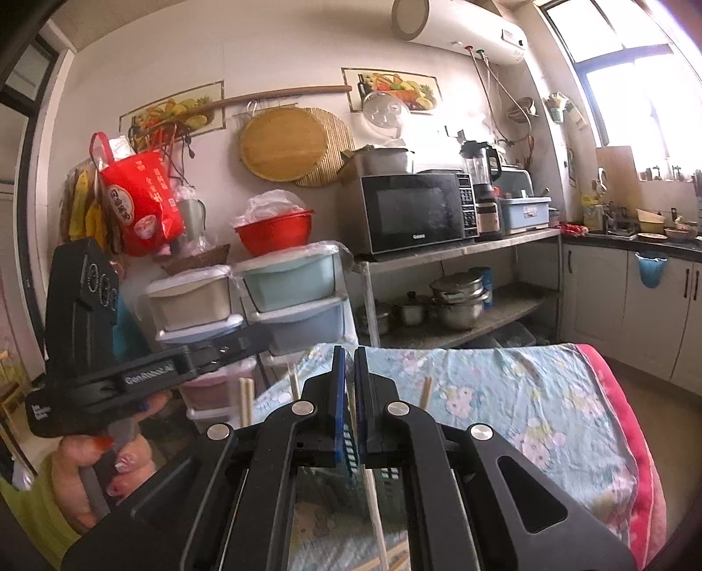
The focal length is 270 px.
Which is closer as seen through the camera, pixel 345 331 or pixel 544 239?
pixel 345 331

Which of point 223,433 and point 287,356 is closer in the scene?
point 223,433

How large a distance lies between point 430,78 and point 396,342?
1.455 meters

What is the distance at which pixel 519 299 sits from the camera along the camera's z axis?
3.981 ft

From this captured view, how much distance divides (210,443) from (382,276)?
3.960 ft

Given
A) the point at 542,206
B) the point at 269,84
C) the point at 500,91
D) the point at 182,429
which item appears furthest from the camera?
the point at 500,91

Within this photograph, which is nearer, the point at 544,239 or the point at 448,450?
the point at 448,450

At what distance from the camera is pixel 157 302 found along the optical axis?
0.727 m

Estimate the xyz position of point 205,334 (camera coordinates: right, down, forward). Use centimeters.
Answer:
(-45.7, 14.7, 76.9)

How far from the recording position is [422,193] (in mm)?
868

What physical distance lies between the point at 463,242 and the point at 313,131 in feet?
2.559

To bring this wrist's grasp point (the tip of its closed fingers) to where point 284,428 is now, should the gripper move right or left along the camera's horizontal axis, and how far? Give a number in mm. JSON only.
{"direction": "left", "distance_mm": 19}

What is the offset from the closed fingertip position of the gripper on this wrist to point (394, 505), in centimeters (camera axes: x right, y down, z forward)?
(4.9, 20.0, 9.2)

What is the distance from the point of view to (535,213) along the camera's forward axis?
3.568 feet

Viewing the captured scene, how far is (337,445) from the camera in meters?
0.067

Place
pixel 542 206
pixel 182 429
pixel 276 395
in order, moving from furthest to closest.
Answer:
pixel 542 206, pixel 182 429, pixel 276 395

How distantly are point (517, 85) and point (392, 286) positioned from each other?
5.401 ft

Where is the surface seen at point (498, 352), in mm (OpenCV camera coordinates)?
(359, 152, 563)

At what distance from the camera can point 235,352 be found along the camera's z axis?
0.150 m

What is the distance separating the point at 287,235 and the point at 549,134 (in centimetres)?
169.7

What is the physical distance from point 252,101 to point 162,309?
3.124ft

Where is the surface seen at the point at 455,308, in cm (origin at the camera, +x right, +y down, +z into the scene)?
(41.7, 7.8, 99.1)

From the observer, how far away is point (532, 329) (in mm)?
1240

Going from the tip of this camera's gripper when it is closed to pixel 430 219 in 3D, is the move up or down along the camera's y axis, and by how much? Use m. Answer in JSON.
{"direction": "up", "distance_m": 0.277}

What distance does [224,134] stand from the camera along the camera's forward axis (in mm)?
948

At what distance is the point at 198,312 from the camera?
0.776m

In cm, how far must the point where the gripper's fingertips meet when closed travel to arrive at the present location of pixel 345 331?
80.1
